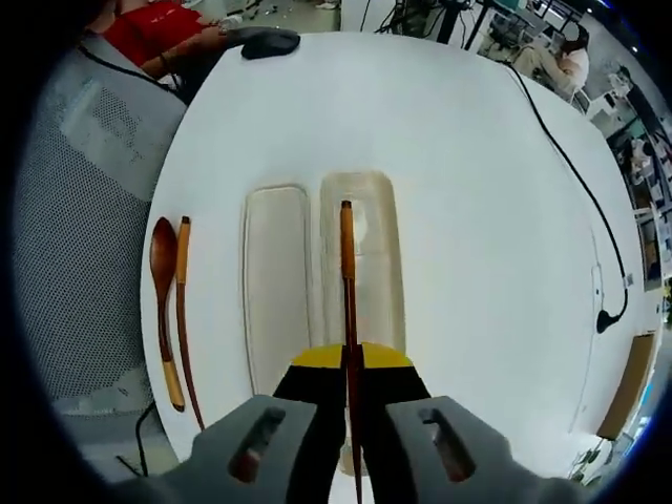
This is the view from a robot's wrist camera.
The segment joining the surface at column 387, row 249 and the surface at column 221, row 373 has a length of 6.6 in.
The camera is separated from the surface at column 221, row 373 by 5.4 in.
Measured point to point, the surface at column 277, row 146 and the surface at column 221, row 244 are 4.0 in apart.
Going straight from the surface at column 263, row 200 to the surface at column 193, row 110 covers 8.0 in.
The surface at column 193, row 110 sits 8.1 in from the camera.
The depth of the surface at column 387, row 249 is 6.3 in.
